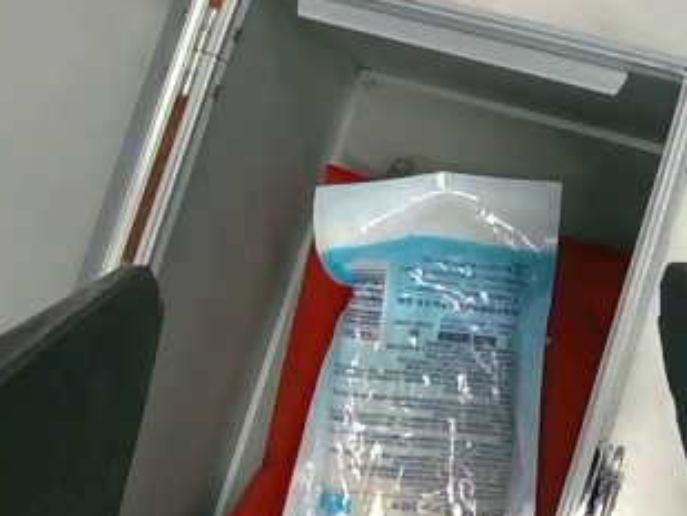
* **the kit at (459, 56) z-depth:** 10.8 in
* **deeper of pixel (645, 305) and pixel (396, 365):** pixel (396, 365)
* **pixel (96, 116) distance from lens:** 12.5 in
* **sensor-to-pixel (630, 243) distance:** 13.6 in
